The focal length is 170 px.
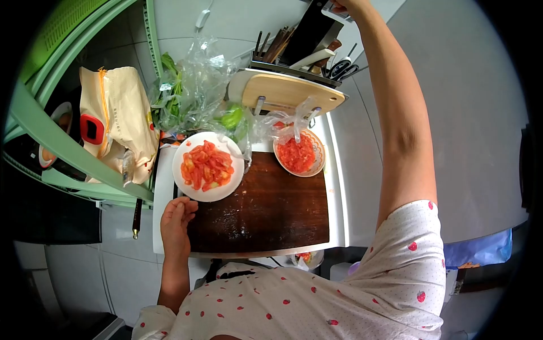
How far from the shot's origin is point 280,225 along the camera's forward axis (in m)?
0.481

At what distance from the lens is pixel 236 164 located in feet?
1.562

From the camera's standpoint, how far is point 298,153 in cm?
51.9

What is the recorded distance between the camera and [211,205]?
442 mm

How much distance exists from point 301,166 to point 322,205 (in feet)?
0.482

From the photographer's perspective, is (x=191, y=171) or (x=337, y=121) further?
(x=337, y=121)

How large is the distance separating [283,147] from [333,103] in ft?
0.662

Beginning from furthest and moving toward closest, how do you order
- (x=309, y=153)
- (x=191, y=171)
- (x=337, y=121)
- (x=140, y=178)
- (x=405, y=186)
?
1. (x=337, y=121)
2. (x=309, y=153)
3. (x=191, y=171)
4. (x=140, y=178)
5. (x=405, y=186)

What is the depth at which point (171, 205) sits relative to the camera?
0.975ft

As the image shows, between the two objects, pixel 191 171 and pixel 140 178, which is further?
pixel 191 171

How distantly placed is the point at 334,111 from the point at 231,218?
567 millimetres

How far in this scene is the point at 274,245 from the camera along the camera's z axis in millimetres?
462

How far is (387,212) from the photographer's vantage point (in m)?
0.150

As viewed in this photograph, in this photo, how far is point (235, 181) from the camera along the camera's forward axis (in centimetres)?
45.6

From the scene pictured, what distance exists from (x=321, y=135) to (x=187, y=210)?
55.5 centimetres

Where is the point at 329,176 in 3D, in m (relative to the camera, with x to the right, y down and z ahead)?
(0.222, 0.028, 0.609)

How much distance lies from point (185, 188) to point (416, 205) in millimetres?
471

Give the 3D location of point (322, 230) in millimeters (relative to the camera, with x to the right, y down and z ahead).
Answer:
(171, 196, 509)

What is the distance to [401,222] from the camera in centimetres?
12.8

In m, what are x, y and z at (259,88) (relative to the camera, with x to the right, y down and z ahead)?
(-0.022, -0.204, 0.412)

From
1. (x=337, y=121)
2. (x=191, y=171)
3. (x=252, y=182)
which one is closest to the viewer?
(x=191, y=171)

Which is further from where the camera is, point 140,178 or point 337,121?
point 337,121

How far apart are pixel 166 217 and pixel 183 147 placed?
223mm
